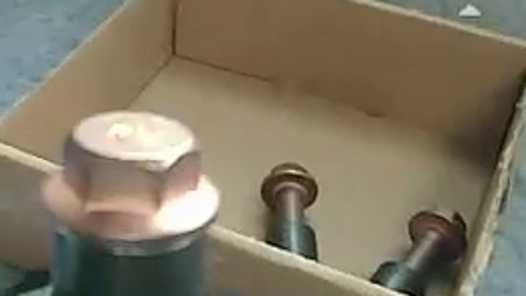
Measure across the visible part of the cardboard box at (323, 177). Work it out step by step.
Real size ≈ 15.7 cm
Opposite edges: (60, 66), (490, 248)
Size in the image = √((490 − 60)² + (248 − 66)²) = 467 px
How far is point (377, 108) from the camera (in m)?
0.381
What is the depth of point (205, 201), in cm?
11.0
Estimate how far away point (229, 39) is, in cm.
39.4
